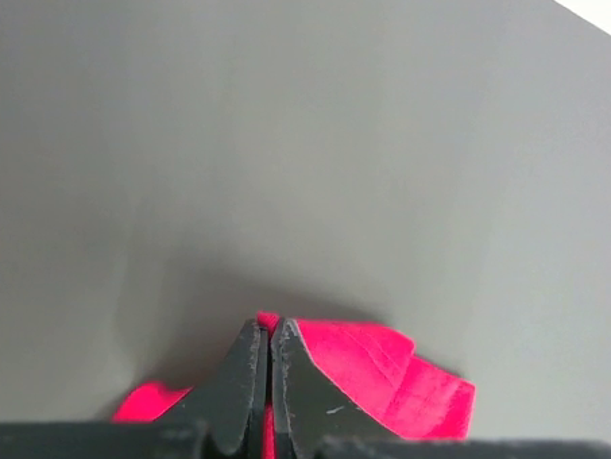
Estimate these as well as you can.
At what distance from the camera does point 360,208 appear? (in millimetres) roughly 211 millimetres
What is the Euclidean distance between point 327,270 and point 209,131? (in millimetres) roughly 69 millimetres
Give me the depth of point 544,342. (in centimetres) roughly 26.9 centimetres
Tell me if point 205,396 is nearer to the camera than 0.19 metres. yep
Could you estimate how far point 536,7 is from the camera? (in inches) roughly 9.8 inches
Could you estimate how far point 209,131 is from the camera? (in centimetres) roughly 17.9 centimetres
